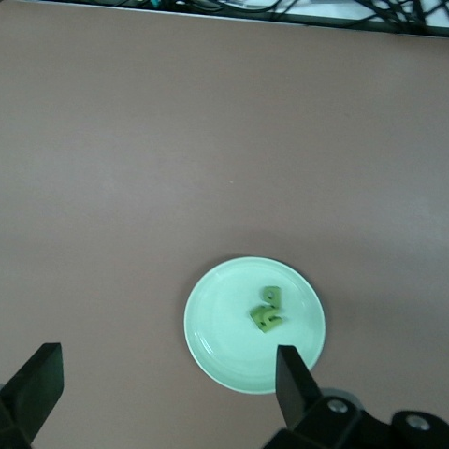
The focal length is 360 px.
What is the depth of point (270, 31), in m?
0.53
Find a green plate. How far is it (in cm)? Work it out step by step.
Location: (217, 319)
Edges: (194, 360), (311, 287)
Apparent size = √((311 - 194)² + (360 - 287)²) = 138 px
True size ≈ 20.0 cm
Distance = focal length · true size / apparent size = 360 · 20.0 / 138 = 52.2 cm
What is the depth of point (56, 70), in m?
0.57
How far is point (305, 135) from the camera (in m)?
0.53
